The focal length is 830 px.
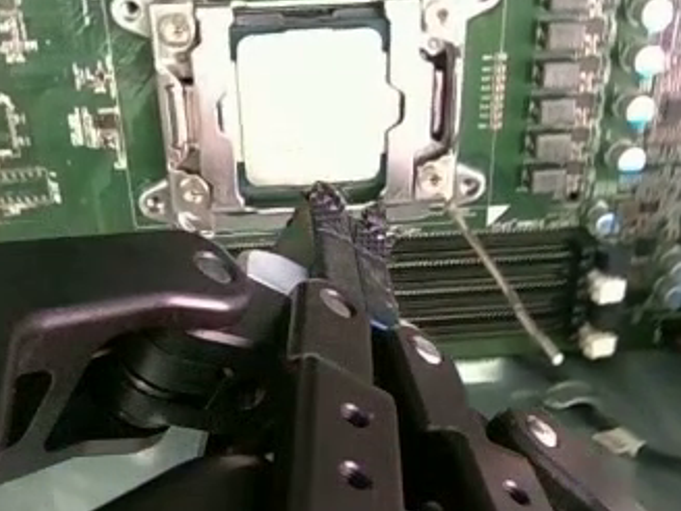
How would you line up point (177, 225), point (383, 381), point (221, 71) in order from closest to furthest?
point (383, 381)
point (221, 71)
point (177, 225)

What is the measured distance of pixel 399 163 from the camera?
0.238 m

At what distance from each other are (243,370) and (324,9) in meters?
0.138

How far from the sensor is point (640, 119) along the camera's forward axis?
238 mm

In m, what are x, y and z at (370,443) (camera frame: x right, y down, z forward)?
(0.003, 0.020, 0.089)

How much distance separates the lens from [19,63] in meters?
0.221

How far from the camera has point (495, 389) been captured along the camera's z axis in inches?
10.87

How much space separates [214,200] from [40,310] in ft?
0.509

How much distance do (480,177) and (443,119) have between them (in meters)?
0.023

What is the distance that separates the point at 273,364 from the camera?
108 millimetres

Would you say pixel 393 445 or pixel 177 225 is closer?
pixel 393 445

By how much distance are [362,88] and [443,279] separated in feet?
0.227

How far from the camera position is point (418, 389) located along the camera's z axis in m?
0.112

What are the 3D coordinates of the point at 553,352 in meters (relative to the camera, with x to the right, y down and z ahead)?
(0.069, 0.032, 0.276)

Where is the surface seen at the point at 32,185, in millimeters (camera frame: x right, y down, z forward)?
(-91, -21, 237)

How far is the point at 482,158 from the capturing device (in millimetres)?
248

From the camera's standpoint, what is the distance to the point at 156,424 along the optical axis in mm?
106

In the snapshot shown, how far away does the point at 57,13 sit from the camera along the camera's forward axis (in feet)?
0.710

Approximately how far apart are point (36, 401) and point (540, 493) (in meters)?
0.059

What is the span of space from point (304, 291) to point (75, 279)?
0.036 meters

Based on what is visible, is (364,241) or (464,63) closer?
(364,241)

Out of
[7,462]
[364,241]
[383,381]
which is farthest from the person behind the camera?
[364,241]

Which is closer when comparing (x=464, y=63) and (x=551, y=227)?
(x=464, y=63)
